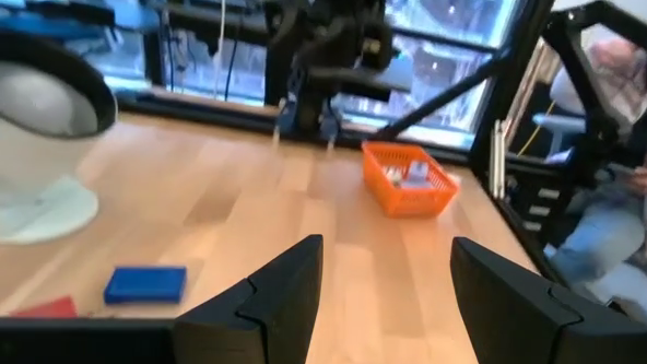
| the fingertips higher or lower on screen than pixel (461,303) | higher |
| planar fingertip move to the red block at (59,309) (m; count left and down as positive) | [+0.239, +0.125] |
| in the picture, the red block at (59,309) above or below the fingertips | below |
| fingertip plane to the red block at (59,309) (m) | 0.126 |
